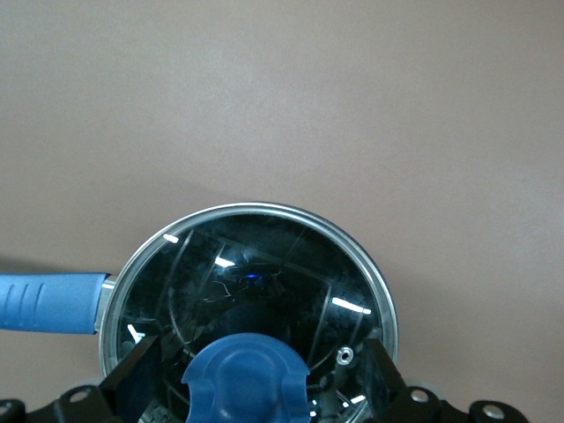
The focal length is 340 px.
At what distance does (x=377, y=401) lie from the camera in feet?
0.40

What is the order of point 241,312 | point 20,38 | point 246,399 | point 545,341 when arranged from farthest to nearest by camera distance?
1. point 545,341
2. point 20,38
3. point 241,312
4. point 246,399

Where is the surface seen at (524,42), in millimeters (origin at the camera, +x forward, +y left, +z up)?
(268, -190, 137)

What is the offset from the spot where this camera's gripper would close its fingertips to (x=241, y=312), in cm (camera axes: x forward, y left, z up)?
(3.0, 1.4, 0.7)

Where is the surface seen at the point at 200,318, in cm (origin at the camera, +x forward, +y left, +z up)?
(19.8, 4.9, -6.0)

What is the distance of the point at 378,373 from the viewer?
12.1cm

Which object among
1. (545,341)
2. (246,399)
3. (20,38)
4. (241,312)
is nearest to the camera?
(246,399)

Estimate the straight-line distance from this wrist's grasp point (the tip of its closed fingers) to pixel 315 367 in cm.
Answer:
5.3

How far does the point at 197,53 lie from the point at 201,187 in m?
0.10

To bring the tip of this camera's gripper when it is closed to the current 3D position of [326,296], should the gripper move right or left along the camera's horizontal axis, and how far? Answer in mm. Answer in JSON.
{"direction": "right", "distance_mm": 35}

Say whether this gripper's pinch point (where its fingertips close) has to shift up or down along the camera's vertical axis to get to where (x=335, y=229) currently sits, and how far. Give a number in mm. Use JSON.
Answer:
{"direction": "up", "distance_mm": 54}

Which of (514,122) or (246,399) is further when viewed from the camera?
(514,122)

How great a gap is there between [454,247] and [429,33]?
0.17 metres

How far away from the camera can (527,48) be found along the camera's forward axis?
269 mm

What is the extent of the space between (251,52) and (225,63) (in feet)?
0.07

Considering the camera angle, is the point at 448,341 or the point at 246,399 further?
the point at 448,341

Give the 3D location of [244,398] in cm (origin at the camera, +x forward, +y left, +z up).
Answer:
(14.3, 1.7, -7.7)

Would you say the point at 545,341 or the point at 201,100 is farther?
the point at 545,341

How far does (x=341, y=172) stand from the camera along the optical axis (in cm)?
27.4

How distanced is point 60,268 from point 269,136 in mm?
200

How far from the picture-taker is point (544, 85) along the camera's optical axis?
272 millimetres

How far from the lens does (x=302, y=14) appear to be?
26.1 centimetres

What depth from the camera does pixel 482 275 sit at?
0.941 ft

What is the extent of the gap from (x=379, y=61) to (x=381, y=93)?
25 mm

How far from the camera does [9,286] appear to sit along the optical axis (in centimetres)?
19.4

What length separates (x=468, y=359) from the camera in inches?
11.58

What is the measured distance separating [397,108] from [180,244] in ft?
0.64
